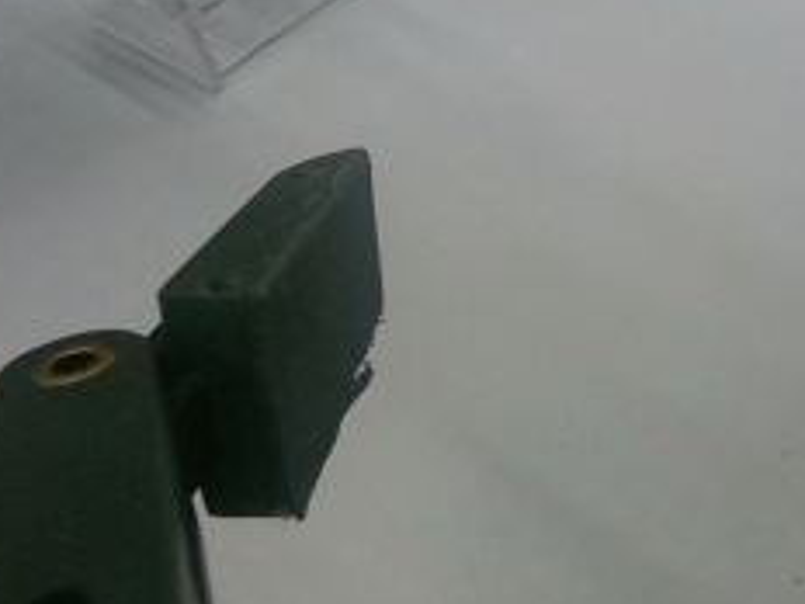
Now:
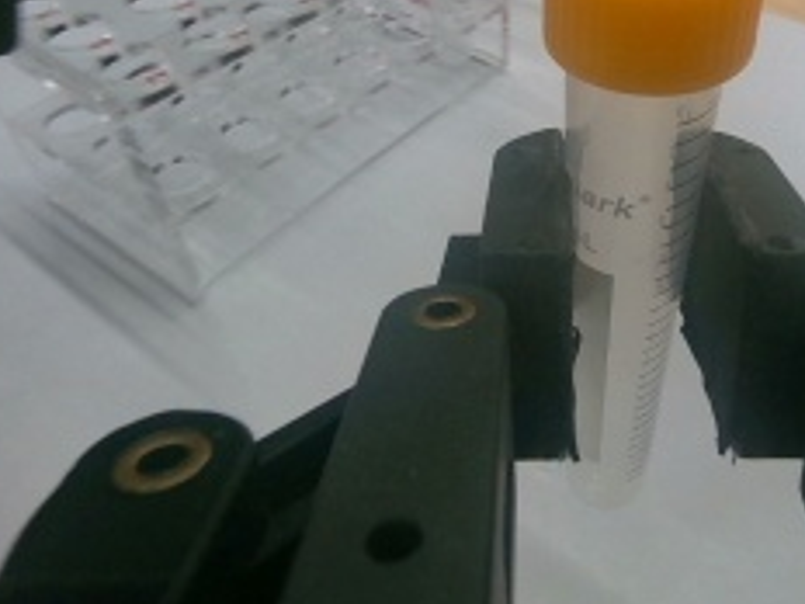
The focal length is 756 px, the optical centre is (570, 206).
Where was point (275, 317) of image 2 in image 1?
[281, 98]
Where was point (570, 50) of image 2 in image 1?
moved
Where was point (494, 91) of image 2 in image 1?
out of view
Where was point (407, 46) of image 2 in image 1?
out of view
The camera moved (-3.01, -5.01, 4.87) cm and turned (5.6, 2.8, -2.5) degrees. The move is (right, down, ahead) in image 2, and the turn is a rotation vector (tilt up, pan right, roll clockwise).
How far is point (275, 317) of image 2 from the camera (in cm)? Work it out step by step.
In image 1: (281, 98)
Lens distortion: small
With the camera's turn undone = (281, 98) rotated by (-5.6, -2.8, 2.5) degrees = (244, 158)
Shift in y = 158 - 317 = -159 px
Pixels from centre = 158 - 206 = -48 px
Depth = (focal length * move down - pixels from centre * move ahead) / shift = (756 * (-5.01) - (-48) * 4.87) / (-159) = (-3787.56 - (-233.76)) / (-159) = -3553.8 / (-159) = 22.4 cm
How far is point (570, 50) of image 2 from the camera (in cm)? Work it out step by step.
In image 1: it moved, so can't triangulate
Depth by eye ~ 6.6 cm
